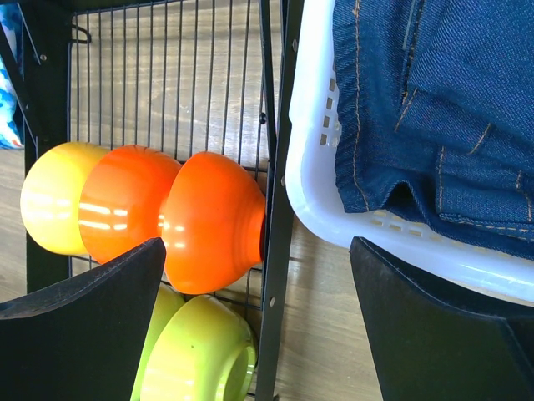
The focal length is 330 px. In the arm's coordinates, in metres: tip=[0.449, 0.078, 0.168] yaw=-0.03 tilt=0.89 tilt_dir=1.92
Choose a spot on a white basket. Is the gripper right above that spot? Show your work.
White basket: at (309, 151)
Going straight down, the gripper lands at: (332, 214)
Offset right in the picture ≈ 0.012 m (as if seen from straight overhead; perspective puts the point's pixel left of the landing spot)
Offset up in the picture ≈ 0.045 m
Picture right, in the arm's axes = (cos(yaw), sin(yaw)) = (cos(-0.03), sin(-0.03)) = (1.000, -0.030)
Picture up, in the arm's axes = (-sin(yaw), cos(yaw)) = (0.030, 1.000)
Move = offset right · picture right + offset up · picture up = 0.012 · (1.000, -0.030) + 0.045 · (0.030, 1.000) = (0.013, 0.045) m
New position = tip + move = (0.449, 0.078) + (0.013, 0.045) = (0.462, 0.123) m
Length of the move = √(0.013² + 0.045²) = 0.047 m
Lined up (within 0.02 m)? 0.047 ≥ 0.02, so no
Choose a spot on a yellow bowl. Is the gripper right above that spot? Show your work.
Yellow bowl: at (50, 195)
Going straight down, the gripper lands at: (332, 214)
Offset right in the picture ≈ -0.211 m
Offset up in the picture ≈ 0.019 m
Picture right, in the arm's axes = (cos(yaw), sin(yaw)) = (cos(-0.03), sin(-0.03)) = (1.000, -0.030)
Picture up, in the arm's axes = (-sin(yaw), cos(yaw)) = (0.030, 1.000)
Move = offset right · picture right + offset up · picture up = -0.211 · (1.000, -0.030) + 0.019 · (0.030, 1.000) = (-0.210, 0.025) m
New position = tip + move = (0.449, 0.078) + (-0.210, 0.025) = (0.239, 0.103) m
Length of the move = √((-0.210)² + 0.025²) = 0.211 m
Lined up (within 0.02 m)? 0.211 ≥ 0.02, so no
